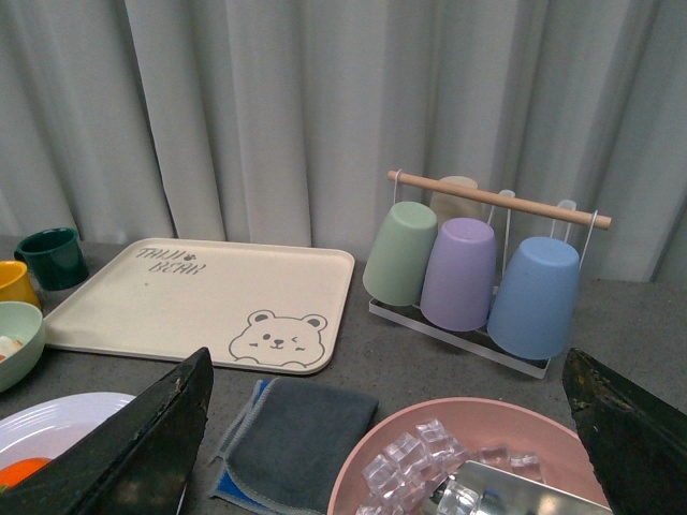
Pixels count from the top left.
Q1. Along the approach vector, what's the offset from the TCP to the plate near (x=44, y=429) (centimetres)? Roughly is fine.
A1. 19 cm

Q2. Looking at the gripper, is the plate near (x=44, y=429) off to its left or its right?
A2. left

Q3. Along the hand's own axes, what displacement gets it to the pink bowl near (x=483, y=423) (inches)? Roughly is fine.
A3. 4 in right, then 8 in down, then 6 in forward

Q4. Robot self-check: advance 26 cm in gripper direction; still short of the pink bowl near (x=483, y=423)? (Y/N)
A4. N

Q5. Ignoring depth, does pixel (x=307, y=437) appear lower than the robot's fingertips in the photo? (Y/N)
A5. Y

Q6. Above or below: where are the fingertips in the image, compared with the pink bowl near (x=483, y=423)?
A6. above

